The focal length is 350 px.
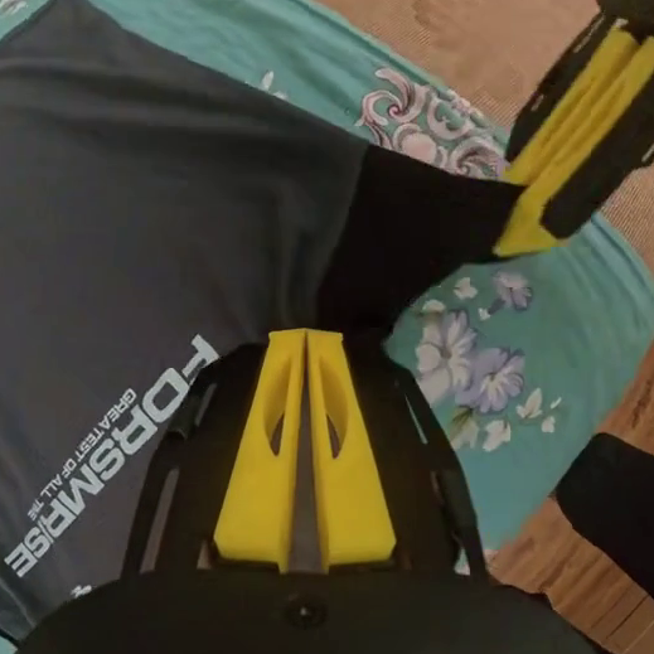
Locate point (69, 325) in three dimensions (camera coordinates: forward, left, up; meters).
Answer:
(0.288, 0.248, 0.003)

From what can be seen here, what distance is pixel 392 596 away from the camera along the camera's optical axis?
0.046m

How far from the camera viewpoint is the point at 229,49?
1.022 ft

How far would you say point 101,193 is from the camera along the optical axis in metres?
0.293

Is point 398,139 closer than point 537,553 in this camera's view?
Yes

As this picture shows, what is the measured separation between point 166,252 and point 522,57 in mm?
481

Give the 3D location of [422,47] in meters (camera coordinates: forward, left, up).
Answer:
(0.328, -0.113, 0.323)

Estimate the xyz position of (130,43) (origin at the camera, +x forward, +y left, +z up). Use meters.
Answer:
(0.302, 0.230, 0.341)

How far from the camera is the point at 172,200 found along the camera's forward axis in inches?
11.65

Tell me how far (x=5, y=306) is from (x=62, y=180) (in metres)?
0.148

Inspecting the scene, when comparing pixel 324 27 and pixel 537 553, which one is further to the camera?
pixel 537 553

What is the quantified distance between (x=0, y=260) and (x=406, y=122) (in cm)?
45.6

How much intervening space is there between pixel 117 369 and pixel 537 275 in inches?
15.87

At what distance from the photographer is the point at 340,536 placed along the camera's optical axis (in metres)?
0.062

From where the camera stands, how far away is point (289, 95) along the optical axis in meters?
0.314

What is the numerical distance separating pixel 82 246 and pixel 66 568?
0.363 meters

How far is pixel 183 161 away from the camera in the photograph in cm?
29.7

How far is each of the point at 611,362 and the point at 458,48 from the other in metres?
0.392

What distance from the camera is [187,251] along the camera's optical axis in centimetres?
29.4

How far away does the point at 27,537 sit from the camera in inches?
11.00
